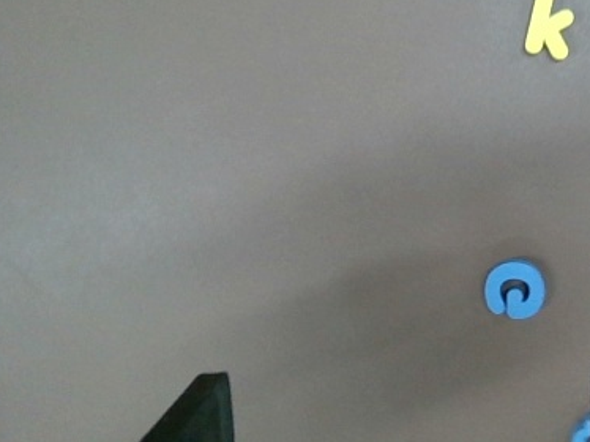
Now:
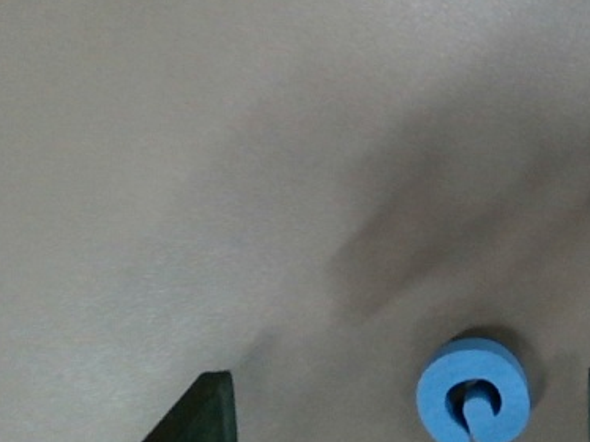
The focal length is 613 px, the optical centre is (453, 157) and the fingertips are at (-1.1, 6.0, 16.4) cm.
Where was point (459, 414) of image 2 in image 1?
[504, 295]
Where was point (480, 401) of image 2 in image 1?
[518, 292]
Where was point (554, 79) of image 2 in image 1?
out of view
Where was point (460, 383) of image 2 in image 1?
[511, 279]
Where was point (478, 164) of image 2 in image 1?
[565, 176]
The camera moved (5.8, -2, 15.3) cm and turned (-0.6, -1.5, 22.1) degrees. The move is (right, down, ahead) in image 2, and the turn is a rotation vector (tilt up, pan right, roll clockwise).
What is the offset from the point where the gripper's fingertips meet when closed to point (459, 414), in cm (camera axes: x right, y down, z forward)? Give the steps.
Same point in image 1: (504, 295)
Lens distortion: small
With the camera's turn undone = (504, 295) rotated by (0.6, 1.5, -22.1) degrees = (567, 257)
Shift in y = 257 - 414 = -157 px
Pixels from centre = 257 - 157 = 100 px
Depth = (focal length * move down - pixels from centre * move ahead) / shift = (613 * (-2) - 100 * 15.3) / (-157) = (-1226 - 1530) / (-157) = -2756 / (-157) = 17.6 cm
Right of the camera = (x - centre x) * depth / focal length = (459 - 453) * 17.6 / 613 = 0.2 cm
Down from the camera = (y - centre y) * depth / focal length = (414 - 157) * 17.6 / 613 = 7.4 cm
Offset = (right, down, depth) - fingertips = (0.2, 7.4, 17.6) - (-1.1, 6.0, 16.4) = (1.3, 1.4, 1.2) cm
Would the fingertips close on that exact spot? maybe
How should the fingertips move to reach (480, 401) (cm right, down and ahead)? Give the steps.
Same point in image 1: (518, 292)
Lens distortion: small
With the camera's turn undone = (518, 292) rotated by (0.6, 1.5, -22.1) degrees = (579, 249)
Shift in y = 249 - 401 = -152 px
Pixels from centre = 249 - 157 = 92 px
Depth = (focal length * move down - pixels from centre * move ahead) / shift = (613 * (-2) - 92 * 15.3) / (-152) = (-1226 - 1407.6) / (-152) = -2633.6 / (-152) = 17.3 cm
Right of the camera = (x - centre x) * depth / focal length = (480 - 453) * 17.3 / 613 = 0.8 cm
Down from the camera = (y - centre y) * depth / focal length = (401 - 157) * 17.3 / 613 = 6.9 cm
Offset = (right, down, depth) - fingertips = (0.8, 6.9, 17.3) - (-1.1, 6.0, 16.4) = (1.9, 0.9, 0.9) cm
Would the fingertips close on that exact spot? maybe
